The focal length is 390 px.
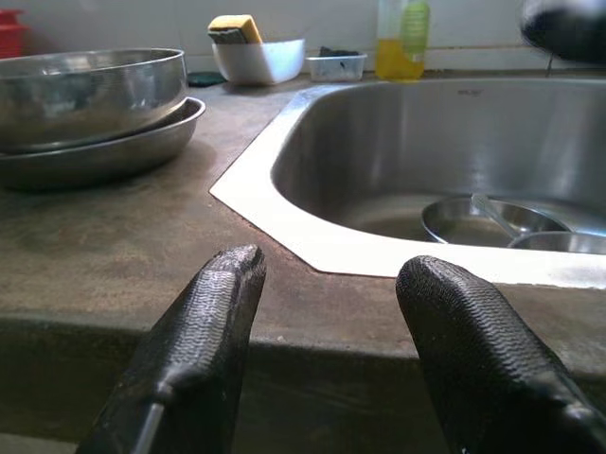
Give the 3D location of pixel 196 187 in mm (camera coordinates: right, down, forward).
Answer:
(-68, -23, 231)

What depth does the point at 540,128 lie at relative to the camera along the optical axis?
53.3 centimetres

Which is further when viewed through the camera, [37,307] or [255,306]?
[37,307]

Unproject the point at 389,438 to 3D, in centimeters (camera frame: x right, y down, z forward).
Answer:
(2.8, 7.4, 13.3)

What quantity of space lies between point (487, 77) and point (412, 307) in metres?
0.55

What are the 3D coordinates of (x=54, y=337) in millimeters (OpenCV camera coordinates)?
(-91, 40, 135)

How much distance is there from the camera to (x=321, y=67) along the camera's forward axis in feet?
1.76

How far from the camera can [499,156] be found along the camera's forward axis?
22.37 inches

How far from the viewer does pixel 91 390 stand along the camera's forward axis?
14.8 cm

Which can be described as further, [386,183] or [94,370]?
[386,183]

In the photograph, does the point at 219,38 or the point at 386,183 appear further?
the point at 386,183

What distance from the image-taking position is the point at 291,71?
54.2 cm

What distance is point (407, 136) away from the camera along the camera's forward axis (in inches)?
22.20

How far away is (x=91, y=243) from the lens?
6.94 inches

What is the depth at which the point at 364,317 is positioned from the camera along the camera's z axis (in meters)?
0.12

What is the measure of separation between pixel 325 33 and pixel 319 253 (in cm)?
53.0

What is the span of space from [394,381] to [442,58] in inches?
22.87

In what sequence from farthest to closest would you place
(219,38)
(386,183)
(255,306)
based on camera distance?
(386,183), (219,38), (255,306)

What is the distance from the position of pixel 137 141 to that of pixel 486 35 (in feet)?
1.77

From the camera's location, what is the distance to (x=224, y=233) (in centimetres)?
18.0

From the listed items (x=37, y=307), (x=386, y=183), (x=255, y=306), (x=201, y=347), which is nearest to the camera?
(x=201, y=347)

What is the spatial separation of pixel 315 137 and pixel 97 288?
0.32 m

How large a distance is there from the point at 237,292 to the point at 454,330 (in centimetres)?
4.3
